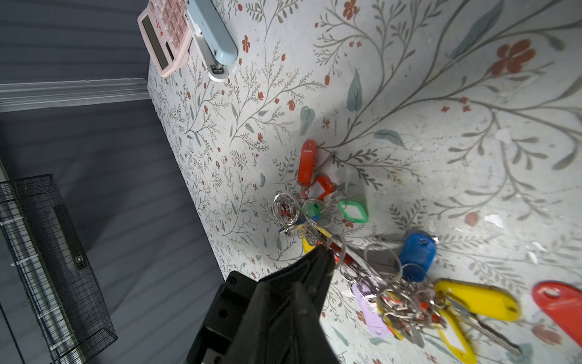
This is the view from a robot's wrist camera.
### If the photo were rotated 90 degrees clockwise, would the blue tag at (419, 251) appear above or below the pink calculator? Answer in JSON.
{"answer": "below"}

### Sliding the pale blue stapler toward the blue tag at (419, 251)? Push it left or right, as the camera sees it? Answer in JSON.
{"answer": "right"}

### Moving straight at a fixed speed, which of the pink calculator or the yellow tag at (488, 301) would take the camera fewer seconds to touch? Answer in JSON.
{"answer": "the yellow tag"}

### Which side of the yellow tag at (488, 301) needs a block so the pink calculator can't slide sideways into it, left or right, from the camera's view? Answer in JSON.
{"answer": "left"}

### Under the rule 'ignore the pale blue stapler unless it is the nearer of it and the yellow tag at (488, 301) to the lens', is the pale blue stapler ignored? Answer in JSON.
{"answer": "yes"}

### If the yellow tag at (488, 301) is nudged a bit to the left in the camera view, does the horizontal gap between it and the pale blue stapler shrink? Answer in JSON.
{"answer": "yes"}

